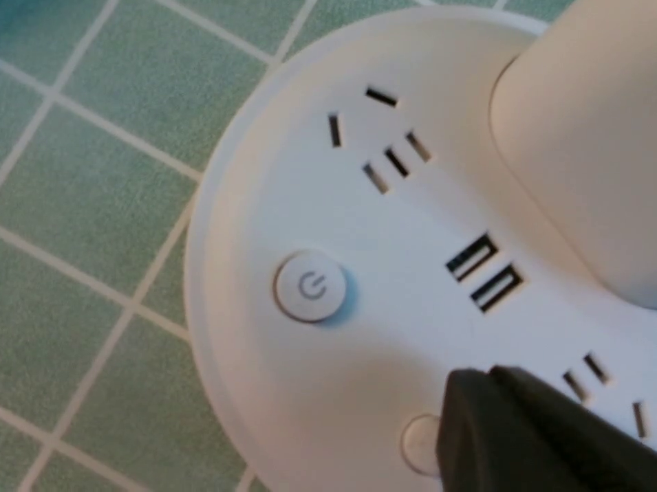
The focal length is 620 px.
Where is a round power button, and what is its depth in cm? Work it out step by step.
Location: (311, 280)
Edge pixels: (281, 268), (340, 307)
Apparent size = sqrt((340 - 281)^2 + (307 - 268)^2) = 71 px
Real size: about 1.4 cm
Distance = focal length * real size / apparent size = 620 * 1.4 / 71 = 12.2 cm
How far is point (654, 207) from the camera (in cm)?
10.7
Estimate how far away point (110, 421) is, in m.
0.152
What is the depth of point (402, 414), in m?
0.126
